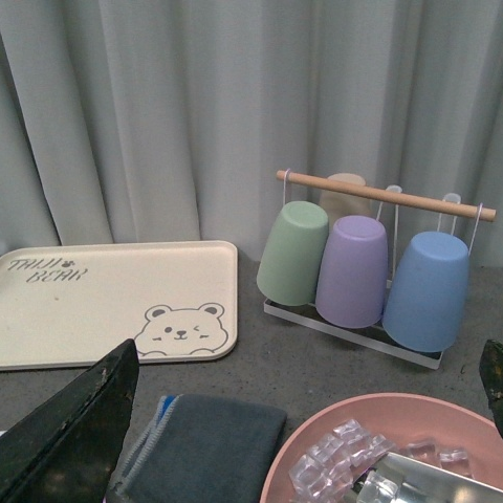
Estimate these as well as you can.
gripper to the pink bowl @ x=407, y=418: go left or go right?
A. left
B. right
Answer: B
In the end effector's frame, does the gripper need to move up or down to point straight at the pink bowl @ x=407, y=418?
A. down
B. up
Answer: A
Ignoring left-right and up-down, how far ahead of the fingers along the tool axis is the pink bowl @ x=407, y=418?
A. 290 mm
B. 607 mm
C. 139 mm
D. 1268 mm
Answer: C
